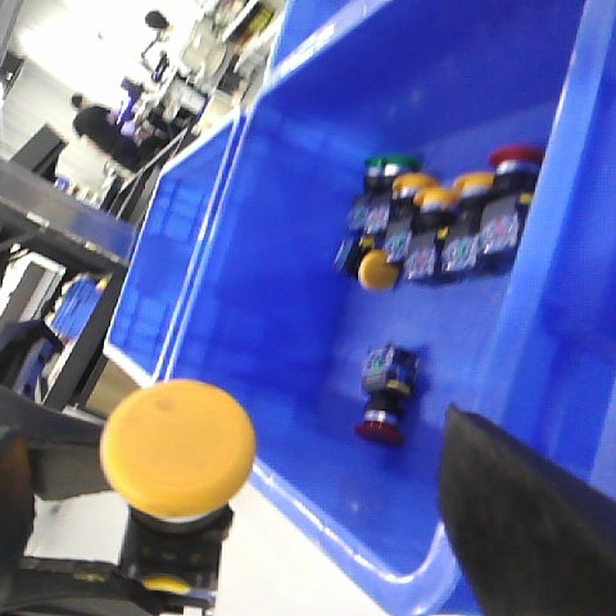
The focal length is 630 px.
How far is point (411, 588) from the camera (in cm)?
21.9
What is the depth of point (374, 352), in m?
0.53
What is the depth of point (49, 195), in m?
1.08
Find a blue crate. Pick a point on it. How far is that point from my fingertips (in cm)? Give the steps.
Where the fingertips would meet: pixel (238, 466), depth ≈ 11.7 cm
Blue crate: pixel (188, 195), depth ≈ 107.3 cm
Ahead = object depth − fingertip depth = 107.3 − 11.7 = 95.6 cm
Right of the fingertips ≈ -6.0 cm
Down from the fingertips ≈ -19.8 cm
Total distance = √(ahead² + right² + down²) = √(95.6² + (-6.0)² + (-19.8)²) = 97.8 cm
